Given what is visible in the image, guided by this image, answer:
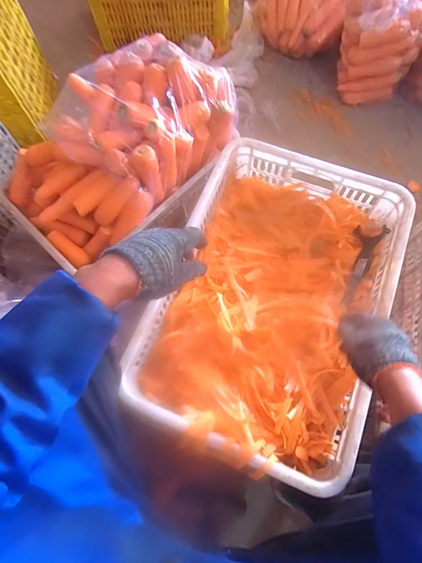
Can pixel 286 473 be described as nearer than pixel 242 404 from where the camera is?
Yes

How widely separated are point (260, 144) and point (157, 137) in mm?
243

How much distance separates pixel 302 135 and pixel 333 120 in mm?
155

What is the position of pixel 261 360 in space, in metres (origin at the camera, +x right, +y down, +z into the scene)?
(0.097, 0.151, 0.623)

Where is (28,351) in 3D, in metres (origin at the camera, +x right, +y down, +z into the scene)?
(-0.168, 0.065, 0.298)

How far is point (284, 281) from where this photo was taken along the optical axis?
72.0 cm

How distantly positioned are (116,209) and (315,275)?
1.490 feet

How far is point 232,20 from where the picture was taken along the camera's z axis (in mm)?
1379

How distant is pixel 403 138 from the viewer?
124.8cm

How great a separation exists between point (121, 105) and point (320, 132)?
844mm

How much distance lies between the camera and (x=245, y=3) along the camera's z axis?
1315mm

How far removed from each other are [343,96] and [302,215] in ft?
2.314

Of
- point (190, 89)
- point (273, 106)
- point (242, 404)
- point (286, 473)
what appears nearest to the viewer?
point (286, 473)

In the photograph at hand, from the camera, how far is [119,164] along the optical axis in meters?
0.632

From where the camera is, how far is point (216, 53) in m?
1.301

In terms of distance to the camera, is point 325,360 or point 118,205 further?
point 118,205

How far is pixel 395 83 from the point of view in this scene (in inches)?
46.05

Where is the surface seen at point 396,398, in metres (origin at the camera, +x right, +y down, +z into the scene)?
(0.202, 0.128, 0.353)

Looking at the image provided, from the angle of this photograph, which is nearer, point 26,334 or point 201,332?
point 26,334

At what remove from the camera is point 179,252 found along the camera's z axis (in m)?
0.382

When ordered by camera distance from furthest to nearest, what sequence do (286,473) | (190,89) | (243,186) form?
1. (243,186)
2. (190,89)
3. (286,473)

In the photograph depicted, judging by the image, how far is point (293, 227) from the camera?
78.0 centimetres

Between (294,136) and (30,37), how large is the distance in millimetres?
930
